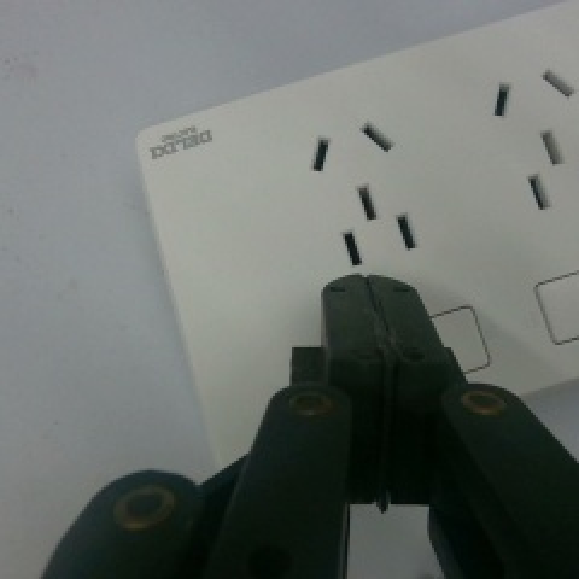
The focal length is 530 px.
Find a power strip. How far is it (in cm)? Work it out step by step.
Pixel: (560, 165)
Endpoints: (468, 31), (563, 383)
Size in the image = sqrt((563 - 468)**2 + (383 - 31)**2) = 365 px
True size ~ 8.5 cm
Depth = focal length * true size / size in the image = 530 * 8.5 / 365 = 12.3 cm
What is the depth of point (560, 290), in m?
0.116
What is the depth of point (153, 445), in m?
0.139
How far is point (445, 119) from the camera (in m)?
0.123
